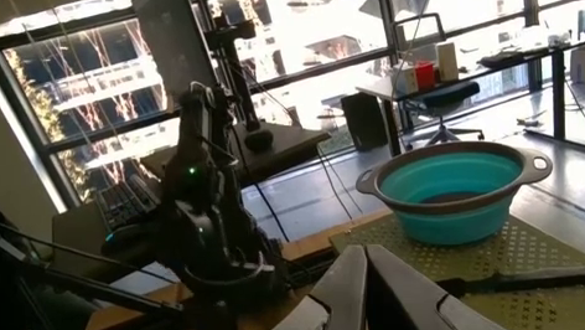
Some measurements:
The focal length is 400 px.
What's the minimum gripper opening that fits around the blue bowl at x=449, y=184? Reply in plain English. 6.9 inches
